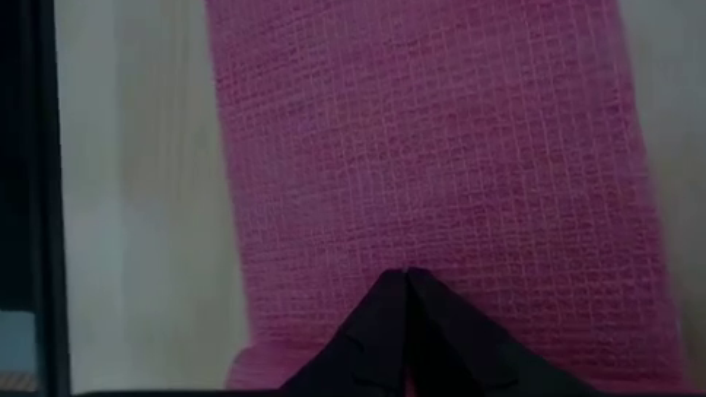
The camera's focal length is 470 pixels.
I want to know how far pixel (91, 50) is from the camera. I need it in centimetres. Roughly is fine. Pixel (91, 50) sits about 15 cm away.
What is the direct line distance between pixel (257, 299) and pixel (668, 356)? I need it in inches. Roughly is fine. Somewhere around 4 in.
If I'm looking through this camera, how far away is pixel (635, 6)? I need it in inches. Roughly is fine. Roughly 3 in from the viewpoint.
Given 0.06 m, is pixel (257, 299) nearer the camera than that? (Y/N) N
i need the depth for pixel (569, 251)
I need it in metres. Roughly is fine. It's 0.10 m away.
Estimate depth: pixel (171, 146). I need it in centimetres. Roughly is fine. Depth: 13 cm.
